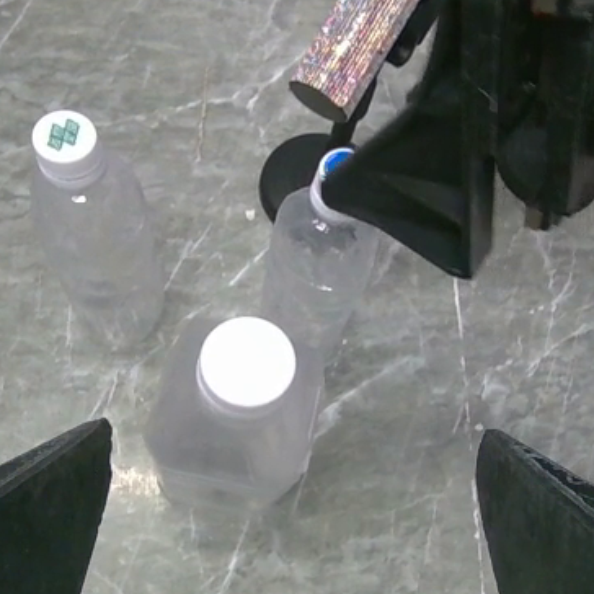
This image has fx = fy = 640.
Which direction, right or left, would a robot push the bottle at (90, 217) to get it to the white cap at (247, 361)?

Right

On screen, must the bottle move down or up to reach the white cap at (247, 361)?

Down

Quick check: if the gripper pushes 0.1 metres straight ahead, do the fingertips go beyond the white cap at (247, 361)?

Yes

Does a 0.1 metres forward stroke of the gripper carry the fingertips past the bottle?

No

